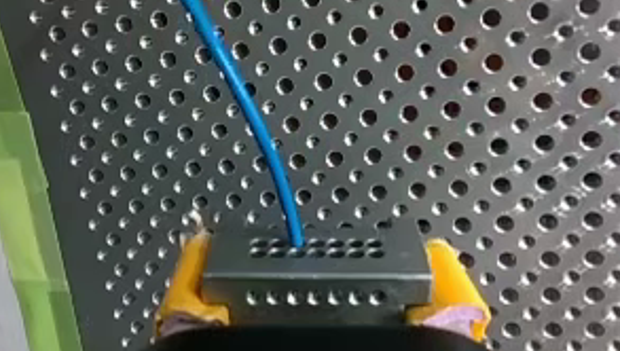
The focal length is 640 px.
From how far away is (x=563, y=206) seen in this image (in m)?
0.309

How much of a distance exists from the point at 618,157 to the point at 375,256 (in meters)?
0.225

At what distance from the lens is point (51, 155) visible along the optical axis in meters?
0.367

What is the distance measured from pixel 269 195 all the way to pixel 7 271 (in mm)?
189

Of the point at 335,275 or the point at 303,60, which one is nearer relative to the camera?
the point at 335,275

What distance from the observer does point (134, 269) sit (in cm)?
38.1

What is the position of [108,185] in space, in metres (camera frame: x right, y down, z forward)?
(-0.115, 0.005, 0.364)

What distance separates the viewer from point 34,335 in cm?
42.0

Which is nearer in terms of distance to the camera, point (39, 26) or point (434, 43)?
point (434, 43)

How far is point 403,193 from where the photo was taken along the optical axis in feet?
1.068

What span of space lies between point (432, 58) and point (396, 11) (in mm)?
27

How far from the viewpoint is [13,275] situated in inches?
16.04

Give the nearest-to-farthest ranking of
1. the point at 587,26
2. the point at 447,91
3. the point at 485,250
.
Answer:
the point at 587,26, the point at 447,91, the point at 485,250

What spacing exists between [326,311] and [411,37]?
0.209 metres

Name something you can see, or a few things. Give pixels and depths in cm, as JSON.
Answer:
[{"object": "stiff connector", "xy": [316, 269], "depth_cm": 11.2}, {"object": "perforated table", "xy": [542, 108], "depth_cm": 29.7}]

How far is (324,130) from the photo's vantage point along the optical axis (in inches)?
12.73

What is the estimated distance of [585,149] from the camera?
29.7cm

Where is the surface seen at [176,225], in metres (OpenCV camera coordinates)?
(-0.076, 0.028, 0.363)
